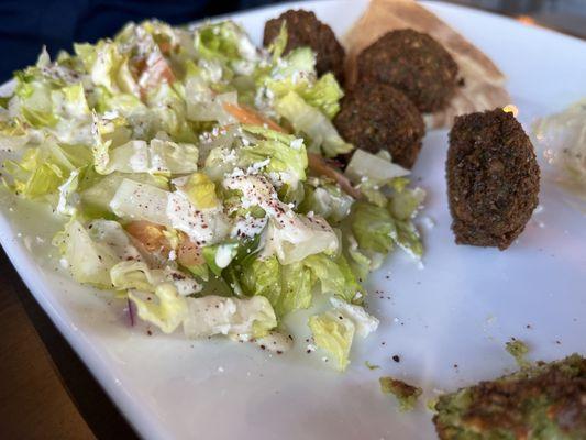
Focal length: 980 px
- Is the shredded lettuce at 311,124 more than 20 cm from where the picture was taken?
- yes
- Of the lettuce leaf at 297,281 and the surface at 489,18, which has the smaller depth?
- Going with the lettuce leaf at 297,281.
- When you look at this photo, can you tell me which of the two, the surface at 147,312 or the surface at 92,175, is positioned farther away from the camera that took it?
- Probably the surface at 92,175.
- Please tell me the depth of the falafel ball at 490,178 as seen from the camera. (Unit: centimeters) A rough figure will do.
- About 30 cm from the camera.
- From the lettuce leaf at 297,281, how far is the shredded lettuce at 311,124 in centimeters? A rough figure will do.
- Somewhere around 7 cm.
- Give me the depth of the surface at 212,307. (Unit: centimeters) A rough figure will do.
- The camera is 27 cm from the surface at 212,307.
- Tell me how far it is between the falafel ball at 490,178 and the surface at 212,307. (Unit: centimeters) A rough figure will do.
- Around 10 cm, point to point.
